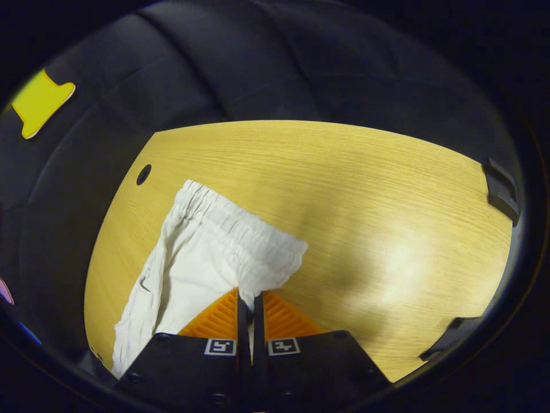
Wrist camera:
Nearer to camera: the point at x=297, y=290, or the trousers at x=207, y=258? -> The point at x=297, y=290
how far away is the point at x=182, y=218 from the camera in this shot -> About 18.2 centimeters
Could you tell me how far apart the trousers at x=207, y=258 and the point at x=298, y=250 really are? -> About 9.2 centimeters
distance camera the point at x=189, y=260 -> About 17.1 centimeters
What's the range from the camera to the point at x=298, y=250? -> About 13.2 centimeters
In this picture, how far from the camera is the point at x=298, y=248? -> About 13.2 centimeters
